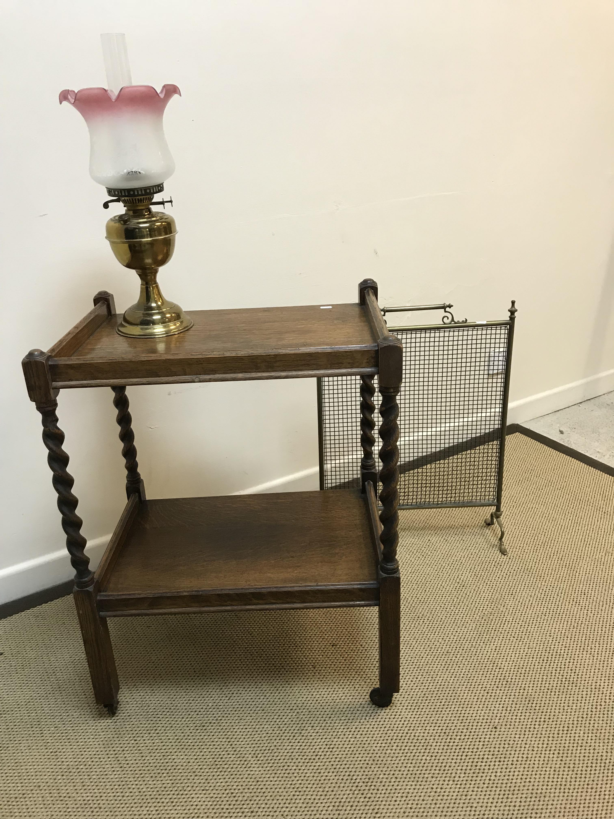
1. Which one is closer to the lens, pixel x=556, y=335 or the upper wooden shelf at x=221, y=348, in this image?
the upper wooden shelf at x=221, y=348
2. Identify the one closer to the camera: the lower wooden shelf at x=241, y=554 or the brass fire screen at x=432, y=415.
the lower wooden shelf
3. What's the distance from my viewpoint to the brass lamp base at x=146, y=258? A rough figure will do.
166 cm
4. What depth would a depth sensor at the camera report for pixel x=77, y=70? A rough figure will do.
181 cm
